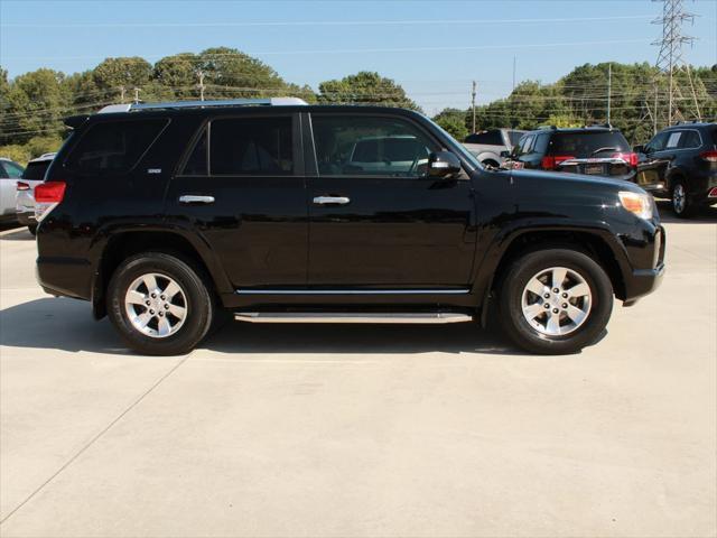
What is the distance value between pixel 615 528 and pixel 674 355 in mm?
2698

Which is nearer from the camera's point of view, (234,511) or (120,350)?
(234,511)

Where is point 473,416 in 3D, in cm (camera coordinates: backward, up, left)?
(-433, -88, -68)

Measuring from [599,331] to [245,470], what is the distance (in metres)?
2.99

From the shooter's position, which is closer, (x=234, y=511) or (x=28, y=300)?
(x=234, y=511)

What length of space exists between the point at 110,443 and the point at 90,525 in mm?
889

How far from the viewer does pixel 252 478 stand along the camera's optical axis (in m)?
3.61

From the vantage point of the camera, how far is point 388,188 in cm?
537

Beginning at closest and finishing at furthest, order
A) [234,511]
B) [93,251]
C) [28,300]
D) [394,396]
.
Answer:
1. [234,511]
2. [394,396]
3. [93,251]
4. [28,300]

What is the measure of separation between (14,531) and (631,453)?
3001mm

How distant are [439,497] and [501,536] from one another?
0.40 metres

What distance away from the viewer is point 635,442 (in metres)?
3.95

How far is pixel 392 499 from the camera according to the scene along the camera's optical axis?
3369 mm

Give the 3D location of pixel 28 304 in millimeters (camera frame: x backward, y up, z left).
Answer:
(-7664, -371, 3472)

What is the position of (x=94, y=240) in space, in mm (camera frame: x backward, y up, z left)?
(-5555, 218, 2012)

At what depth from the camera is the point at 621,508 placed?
129 inches

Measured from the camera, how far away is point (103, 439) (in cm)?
409

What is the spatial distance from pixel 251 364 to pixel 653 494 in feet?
9.78

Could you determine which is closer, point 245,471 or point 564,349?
point 245,471

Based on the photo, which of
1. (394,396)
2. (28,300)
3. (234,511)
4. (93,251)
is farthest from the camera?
(28,300)

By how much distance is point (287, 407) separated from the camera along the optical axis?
4.53 meters

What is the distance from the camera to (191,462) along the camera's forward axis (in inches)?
149

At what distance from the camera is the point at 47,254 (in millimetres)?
5672
